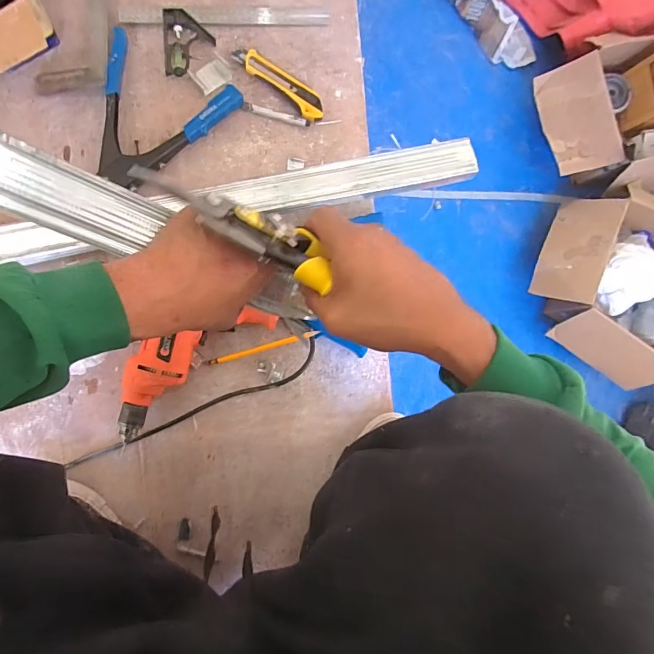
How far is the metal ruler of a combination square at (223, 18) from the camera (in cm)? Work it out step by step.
Opposite edges: (117, 16), (330, 16)
Real size across the line of sight ~ 30.4 cm
Size in the image = 330 - 117 = 213 px
Focal length ~ 410 px
Distance = focal length * real size / size in the image = 410 * 30.4 / 213 = 58.5 cm
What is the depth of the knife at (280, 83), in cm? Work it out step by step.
Opposite edges: (238, 49), (322, 119)
Real size across the line of sight ~ 15.6 cm
Size in the image = sqrt((322 - 238)**2 + (119 - 49)**2) = 109 px
Distance = focal length * real size / size in the image = 410 * 15.6 / 109 = 58.7 cm
